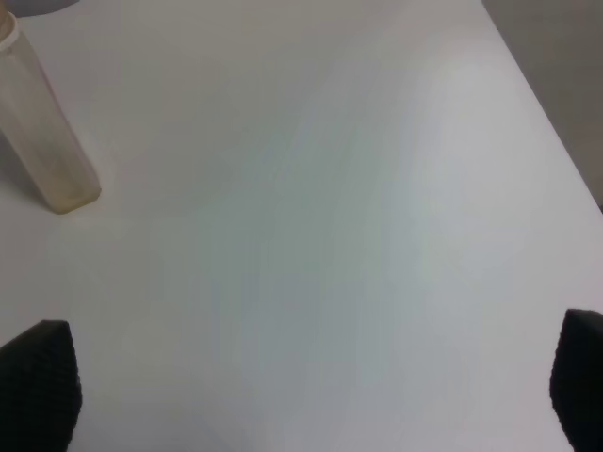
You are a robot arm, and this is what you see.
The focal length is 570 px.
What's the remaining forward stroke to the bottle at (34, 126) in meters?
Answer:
0.337m
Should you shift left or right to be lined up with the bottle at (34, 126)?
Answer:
left
